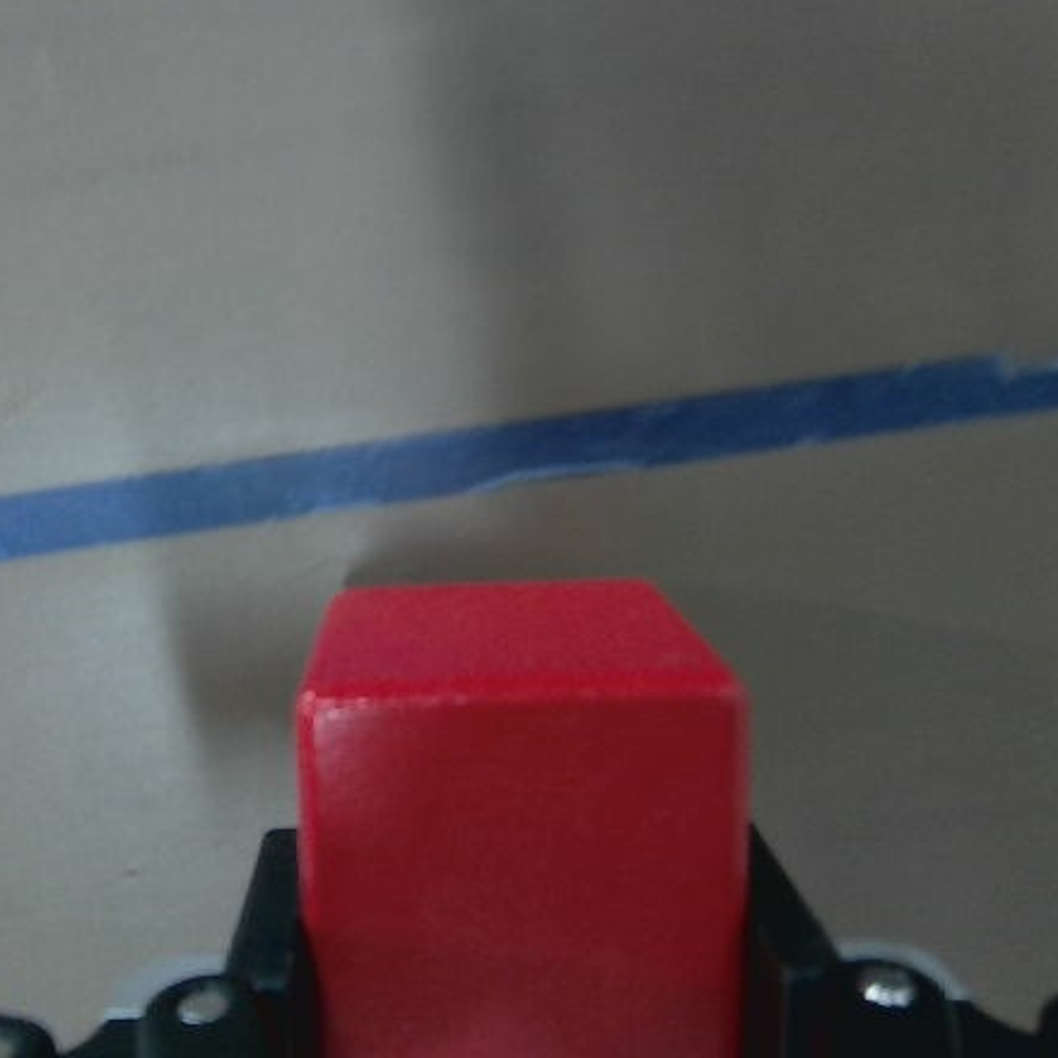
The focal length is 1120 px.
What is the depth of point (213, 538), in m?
0.17
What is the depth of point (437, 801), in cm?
12.2
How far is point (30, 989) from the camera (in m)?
0.18
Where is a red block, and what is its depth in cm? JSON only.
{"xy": [526, 810], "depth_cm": 12.2}
